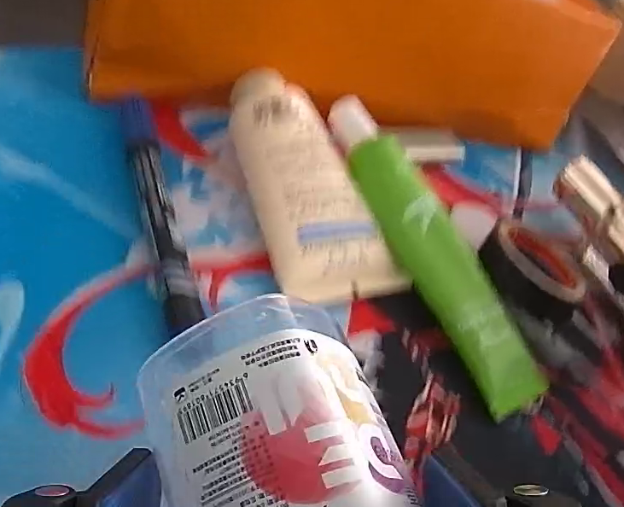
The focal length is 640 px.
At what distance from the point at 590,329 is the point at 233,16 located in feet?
0.737

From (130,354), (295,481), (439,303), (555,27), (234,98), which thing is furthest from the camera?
(555,27)

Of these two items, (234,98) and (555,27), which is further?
(555,27)

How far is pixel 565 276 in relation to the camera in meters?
0.289

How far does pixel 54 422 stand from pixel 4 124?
0.156 meters

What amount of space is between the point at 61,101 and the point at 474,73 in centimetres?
21.6

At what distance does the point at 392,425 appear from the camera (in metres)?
0.216

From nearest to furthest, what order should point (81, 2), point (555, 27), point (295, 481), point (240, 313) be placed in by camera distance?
1. point (295, 481)
2. point (240, 313)
3. point (555, 27)
4. point (81, 2)

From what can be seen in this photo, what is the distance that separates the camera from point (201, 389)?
0.132 metres

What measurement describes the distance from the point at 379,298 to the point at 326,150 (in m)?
0.067

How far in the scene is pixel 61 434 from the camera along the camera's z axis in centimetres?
17.6

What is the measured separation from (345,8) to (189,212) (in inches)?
4.83

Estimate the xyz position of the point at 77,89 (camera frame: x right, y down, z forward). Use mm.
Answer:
(-117, -84, 298)

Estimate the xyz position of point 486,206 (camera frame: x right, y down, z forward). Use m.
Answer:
(0.093, -0.026, 0.333)

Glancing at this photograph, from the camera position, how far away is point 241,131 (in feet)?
0.891

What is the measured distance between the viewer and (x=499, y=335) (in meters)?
0.246

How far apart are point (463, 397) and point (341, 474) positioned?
0.130 m

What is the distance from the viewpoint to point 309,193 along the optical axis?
25.6 cm

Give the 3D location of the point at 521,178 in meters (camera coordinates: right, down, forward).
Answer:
(0.126, -0.046, 0.368)

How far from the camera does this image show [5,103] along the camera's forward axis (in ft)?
0.907

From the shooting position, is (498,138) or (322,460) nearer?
(322,460)
